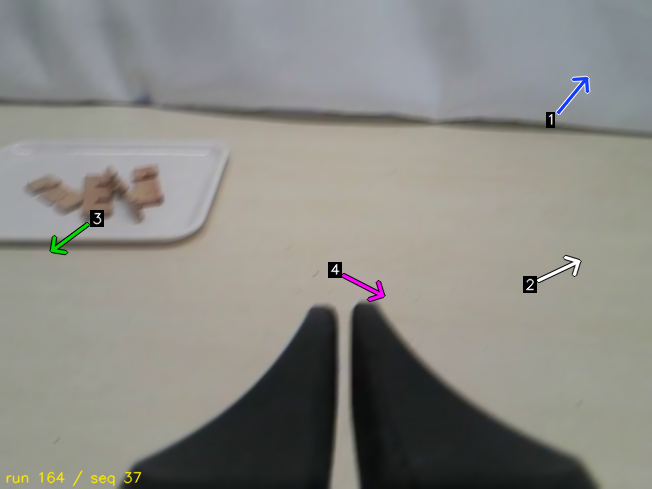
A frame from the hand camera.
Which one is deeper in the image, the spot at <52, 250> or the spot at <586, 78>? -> The spot at <586, 78>.
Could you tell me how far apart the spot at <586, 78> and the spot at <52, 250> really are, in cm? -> 59.4 cm.
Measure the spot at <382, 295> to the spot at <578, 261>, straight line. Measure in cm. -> 17.8 cm.
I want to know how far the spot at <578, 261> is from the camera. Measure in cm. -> 43.5 cm.
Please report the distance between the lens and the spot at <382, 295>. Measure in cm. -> 39.7 cm.
